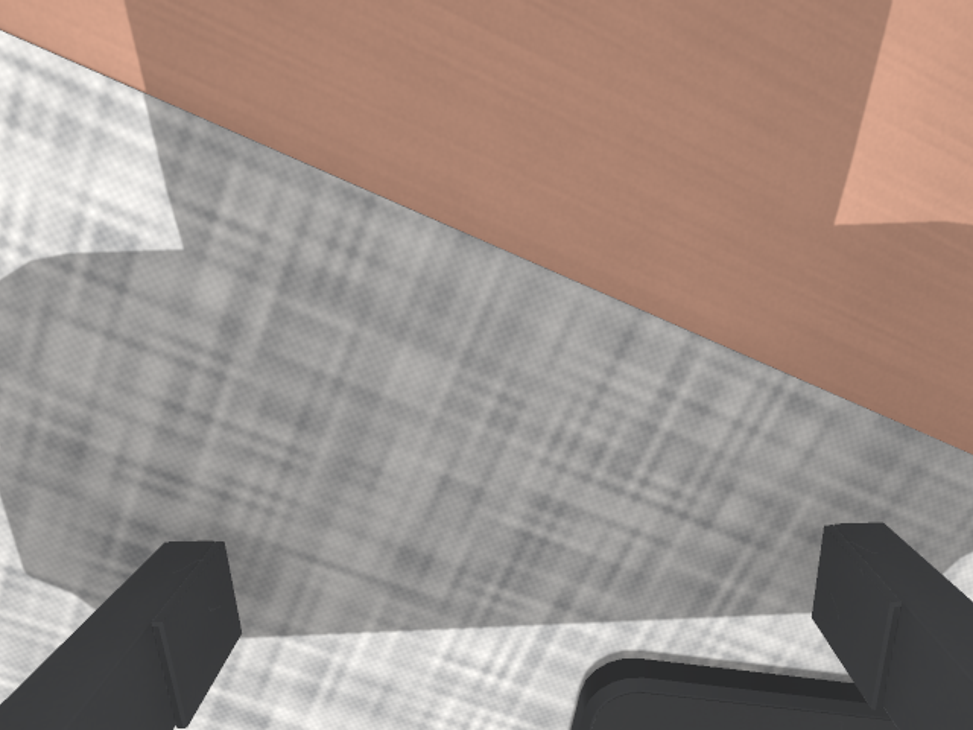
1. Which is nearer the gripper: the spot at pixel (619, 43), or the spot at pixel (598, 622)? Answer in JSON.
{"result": "spot at pixel (598, 622)"}
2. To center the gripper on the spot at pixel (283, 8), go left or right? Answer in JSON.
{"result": "left"}
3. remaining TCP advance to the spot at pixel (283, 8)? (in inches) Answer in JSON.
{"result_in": 0.2}
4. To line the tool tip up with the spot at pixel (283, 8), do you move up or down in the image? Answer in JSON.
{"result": "up"}
